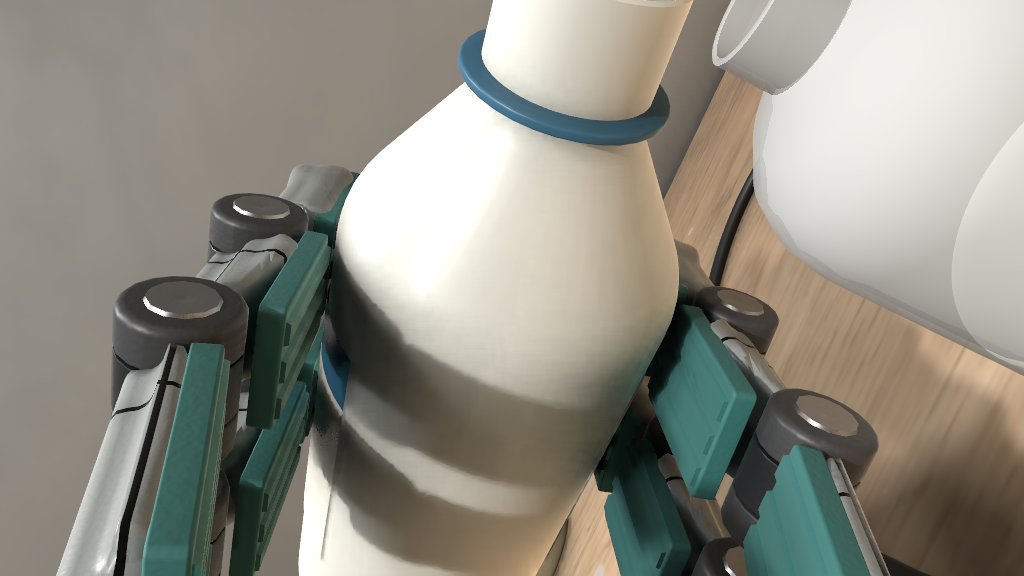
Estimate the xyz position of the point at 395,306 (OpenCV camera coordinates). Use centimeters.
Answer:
(-1.6, 0.3, 10.8)

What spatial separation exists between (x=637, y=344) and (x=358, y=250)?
0.044 m

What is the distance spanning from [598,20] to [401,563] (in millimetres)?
104

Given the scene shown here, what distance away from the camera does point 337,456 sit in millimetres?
138

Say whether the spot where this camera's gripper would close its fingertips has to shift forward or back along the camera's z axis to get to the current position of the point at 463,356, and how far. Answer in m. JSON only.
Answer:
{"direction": "back", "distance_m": 0.042}

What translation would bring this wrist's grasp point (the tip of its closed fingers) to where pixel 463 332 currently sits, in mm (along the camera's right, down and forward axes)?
(0, -5, -43)

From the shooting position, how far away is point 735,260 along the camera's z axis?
12.79 inches

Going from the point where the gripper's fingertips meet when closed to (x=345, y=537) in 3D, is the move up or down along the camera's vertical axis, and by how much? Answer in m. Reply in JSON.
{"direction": "down", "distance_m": 0.037}

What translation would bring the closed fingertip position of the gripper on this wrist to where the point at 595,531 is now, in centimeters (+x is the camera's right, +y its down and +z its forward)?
(4.4, 9.8, 19.4)

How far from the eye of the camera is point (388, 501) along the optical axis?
0.133 m

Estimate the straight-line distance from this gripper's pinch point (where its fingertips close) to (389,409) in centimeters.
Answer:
3.3

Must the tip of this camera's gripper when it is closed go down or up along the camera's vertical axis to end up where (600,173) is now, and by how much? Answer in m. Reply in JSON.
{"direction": "up", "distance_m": 0.027}

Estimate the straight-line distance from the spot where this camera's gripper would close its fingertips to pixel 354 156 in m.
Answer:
0.321

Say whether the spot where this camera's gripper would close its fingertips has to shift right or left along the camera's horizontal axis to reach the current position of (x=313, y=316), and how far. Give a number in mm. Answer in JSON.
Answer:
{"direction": "left", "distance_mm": 24}

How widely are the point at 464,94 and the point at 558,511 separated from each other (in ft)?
0.260

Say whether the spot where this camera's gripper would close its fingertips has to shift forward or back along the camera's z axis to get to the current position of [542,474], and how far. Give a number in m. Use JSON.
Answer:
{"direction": "back", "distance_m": 0.022}

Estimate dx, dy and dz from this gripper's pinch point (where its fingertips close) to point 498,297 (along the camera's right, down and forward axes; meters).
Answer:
(0.005, -0.010, -0.045)

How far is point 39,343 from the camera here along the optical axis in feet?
1.449

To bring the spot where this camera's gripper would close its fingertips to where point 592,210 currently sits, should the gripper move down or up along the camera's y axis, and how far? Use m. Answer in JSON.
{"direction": "up", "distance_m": 0.022}

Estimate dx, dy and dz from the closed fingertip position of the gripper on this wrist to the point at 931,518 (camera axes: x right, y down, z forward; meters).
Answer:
(0.099, 0.039, 0.020)
